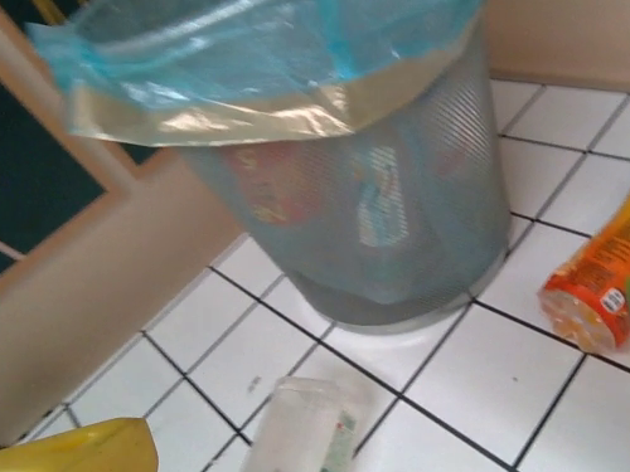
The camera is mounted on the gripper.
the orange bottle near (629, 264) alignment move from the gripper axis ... Right: 156mm / down: 75mm
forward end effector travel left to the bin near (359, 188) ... 224mm
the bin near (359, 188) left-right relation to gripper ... Left
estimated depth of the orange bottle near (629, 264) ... 321mm
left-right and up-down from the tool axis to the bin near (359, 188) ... Left: 18mm / down: 26mm
